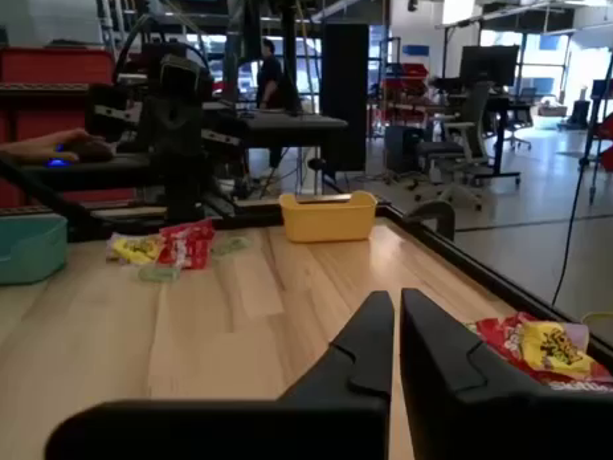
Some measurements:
Determine whether the point at x=466, y=245 or the point at x=278, y=304 is closer to the camera. the point at x=278, y=304
How far off is the point at x=174, y=114 from whoever took this picture, in inches? No need to be exact. Write numbers in words. twenty-one inches
how far away is the point at x=544, y=287 from the camera in this shot
Measure in inches. No need to be exact. Write numbers in words. ninety-two inches
closest to cam between the point at x=576, y=349 and the point at x=197, y=211? the point at x=576, y=349
What's the depth to the point at x=371, y=257, in inches? No need to be exact. Write numbers in words. twenty-four inches
